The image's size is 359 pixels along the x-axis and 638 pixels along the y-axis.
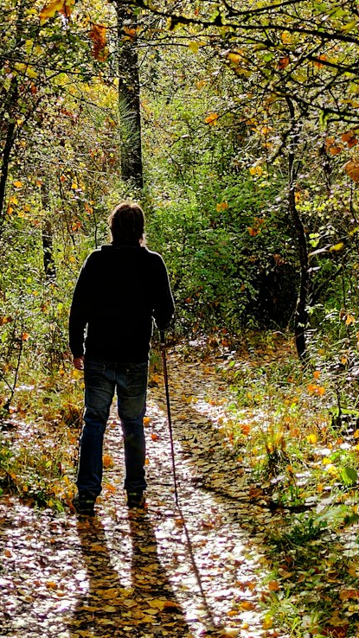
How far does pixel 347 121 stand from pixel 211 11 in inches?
30.1

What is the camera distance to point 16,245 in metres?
8.32

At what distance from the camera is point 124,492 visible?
25.2 ft

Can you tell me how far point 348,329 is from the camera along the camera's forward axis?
9789 millimetres

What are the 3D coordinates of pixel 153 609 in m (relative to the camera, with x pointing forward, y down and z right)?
(5.45, 1.71, -0.16)

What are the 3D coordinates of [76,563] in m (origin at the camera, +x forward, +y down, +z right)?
(6.12, 1.63, -0.70)

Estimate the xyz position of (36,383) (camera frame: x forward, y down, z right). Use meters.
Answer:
(10.86, 0.76, -1.77)

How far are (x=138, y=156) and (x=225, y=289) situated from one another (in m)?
3.51

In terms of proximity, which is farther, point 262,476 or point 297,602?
point 262,476

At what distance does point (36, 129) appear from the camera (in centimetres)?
676

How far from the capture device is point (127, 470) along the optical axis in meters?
6.98

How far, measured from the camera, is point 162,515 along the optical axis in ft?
23.3

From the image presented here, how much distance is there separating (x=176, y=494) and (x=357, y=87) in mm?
4546

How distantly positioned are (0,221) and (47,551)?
2391 millimetres

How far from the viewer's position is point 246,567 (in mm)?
5822

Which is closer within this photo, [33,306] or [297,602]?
[297,602]

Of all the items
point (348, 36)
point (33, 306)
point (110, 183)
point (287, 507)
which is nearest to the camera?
point (348, 36)

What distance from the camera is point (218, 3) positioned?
3641 mm

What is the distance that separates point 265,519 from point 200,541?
516 mm

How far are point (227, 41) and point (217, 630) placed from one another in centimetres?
335

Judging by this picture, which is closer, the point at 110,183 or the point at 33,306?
the point at 33,306

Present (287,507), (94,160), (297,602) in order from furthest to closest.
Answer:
(94,160)
(287,507)
(297,602)

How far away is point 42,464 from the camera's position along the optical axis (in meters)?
7.99
